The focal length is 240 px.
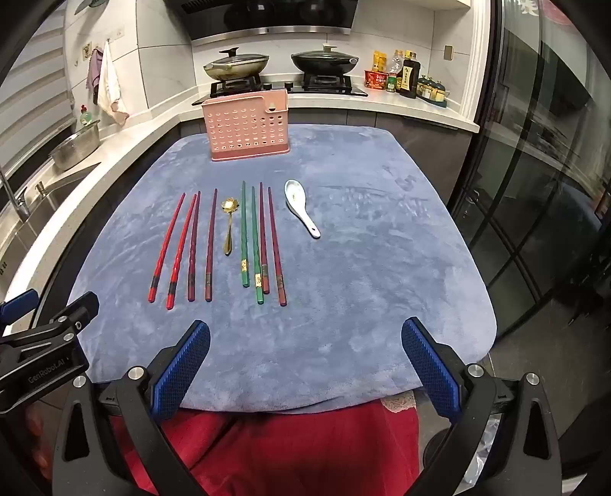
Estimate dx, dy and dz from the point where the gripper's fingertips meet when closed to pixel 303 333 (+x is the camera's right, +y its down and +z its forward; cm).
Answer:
(-0.5, 4.5, 11.3)

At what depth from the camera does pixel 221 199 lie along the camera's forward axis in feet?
1.299

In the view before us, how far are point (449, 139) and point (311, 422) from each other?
45.50 inches

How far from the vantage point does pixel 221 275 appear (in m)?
0.292

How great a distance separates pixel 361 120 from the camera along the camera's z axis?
813 millimetres

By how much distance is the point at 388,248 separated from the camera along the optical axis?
0.321 m

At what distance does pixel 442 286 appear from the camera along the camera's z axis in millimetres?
277

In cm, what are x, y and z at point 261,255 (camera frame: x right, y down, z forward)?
(-6.1, -0.2, 31.0)

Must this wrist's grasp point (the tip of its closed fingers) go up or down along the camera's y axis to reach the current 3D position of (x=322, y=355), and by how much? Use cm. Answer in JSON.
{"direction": "down", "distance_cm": 6.4}

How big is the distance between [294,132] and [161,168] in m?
0.375

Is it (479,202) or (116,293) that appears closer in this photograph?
(116,293)

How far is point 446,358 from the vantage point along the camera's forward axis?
0.240 ft

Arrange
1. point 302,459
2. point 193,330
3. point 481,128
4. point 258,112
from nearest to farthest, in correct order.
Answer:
1. point 193,330
2. point 302,459
3. point 258,112
4. point 481,128

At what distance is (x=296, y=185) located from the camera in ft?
1.248

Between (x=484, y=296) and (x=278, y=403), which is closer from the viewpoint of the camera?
(x=278, y=403)

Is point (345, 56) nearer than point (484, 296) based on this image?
No

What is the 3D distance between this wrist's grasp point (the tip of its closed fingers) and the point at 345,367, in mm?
121

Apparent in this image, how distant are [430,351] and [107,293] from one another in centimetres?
40.1

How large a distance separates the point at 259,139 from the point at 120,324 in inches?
17.76

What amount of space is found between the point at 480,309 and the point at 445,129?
92.8 centimetres

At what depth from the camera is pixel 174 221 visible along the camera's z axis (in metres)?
0.359

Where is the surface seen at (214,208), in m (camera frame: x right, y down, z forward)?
(-0.158, -0.083, 0.377)

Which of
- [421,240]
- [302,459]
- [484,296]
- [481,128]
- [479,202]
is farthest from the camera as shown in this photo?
[479,202]

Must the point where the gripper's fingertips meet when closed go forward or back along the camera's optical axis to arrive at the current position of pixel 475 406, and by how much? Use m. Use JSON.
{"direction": "back", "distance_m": 0.082}

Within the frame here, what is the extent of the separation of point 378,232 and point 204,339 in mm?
295

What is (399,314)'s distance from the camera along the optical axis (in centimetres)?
25.4

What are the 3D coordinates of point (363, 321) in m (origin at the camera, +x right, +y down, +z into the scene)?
(0.062, 0.071, 0.251)
